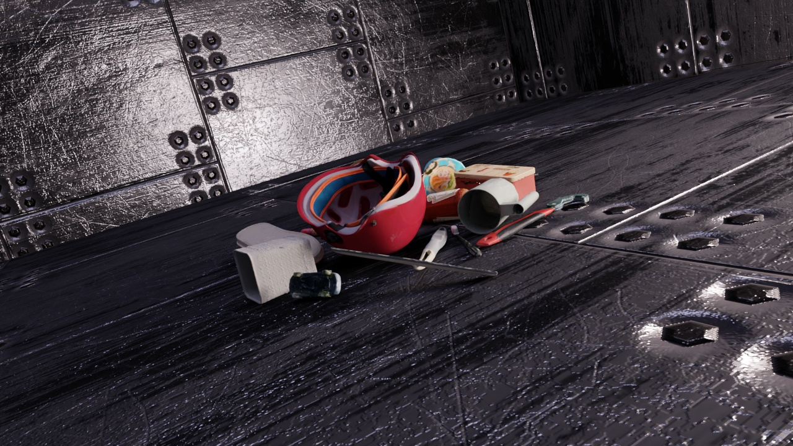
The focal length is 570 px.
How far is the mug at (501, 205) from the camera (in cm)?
103.4
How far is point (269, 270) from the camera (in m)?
0.95
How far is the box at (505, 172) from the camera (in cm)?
122.2
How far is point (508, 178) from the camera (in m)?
1.31
